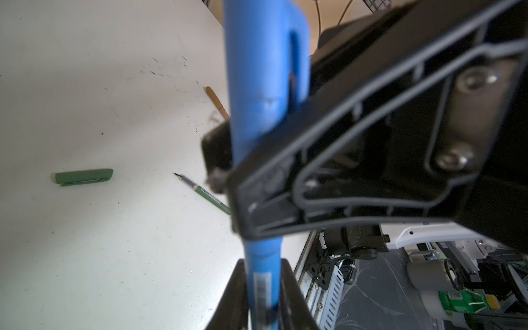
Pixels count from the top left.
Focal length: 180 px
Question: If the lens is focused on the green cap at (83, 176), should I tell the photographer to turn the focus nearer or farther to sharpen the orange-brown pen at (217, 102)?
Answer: farther

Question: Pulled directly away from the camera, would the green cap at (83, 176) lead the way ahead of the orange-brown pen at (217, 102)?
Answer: no

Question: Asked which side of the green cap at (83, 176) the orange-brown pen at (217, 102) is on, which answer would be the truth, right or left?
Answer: right

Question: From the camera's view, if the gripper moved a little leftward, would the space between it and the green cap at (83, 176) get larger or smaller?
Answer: smaller

